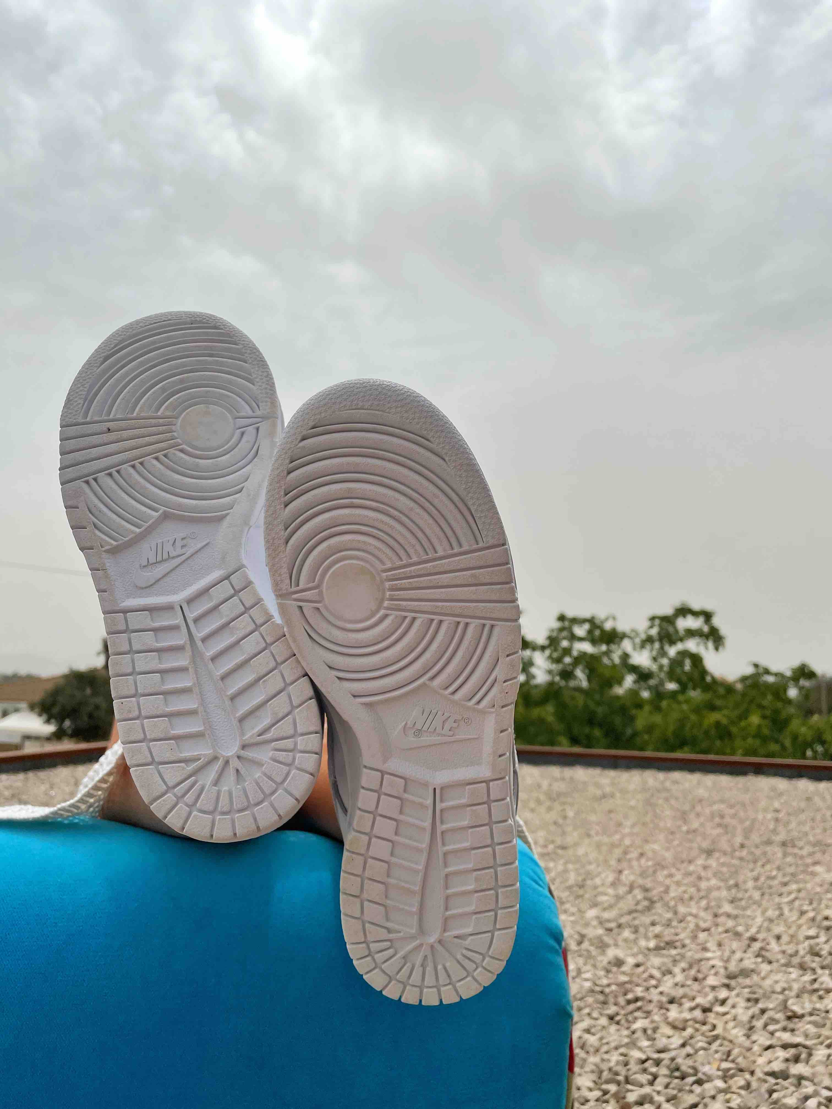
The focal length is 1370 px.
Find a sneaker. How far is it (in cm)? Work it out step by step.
Position in the image: (407, 678)
Edge pixels: (363, 380), (452, 1001)
Apparent size = √((452 - 363)² + (1001 - 380)²) = 627 px
Actual size ≈ 27.0 cm
Depth = focal length × actual size / apparent size = 1370 × 27.0 / 627 = 59.0 cm
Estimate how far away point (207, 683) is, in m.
0.62
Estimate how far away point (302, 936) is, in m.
0.61
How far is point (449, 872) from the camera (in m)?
0.59
